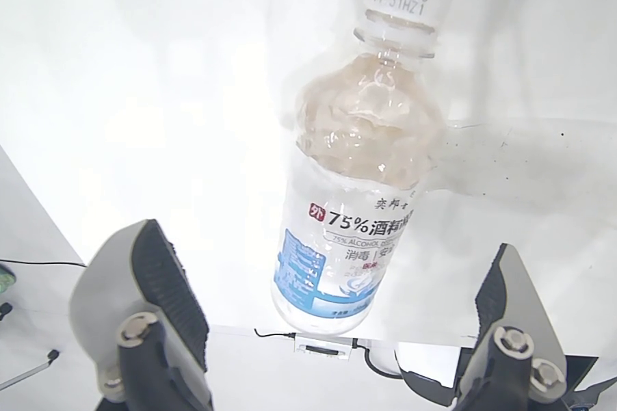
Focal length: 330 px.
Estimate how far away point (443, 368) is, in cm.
82.1
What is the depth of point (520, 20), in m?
0.133
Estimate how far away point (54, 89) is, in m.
0.181
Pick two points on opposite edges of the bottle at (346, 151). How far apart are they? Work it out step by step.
Physical size ≈ 5.8 cm
Edge pixels: (295, 144), (433, 165)
Size in the image = √((433 − 295)² + (165 − 144)²) = 140 px
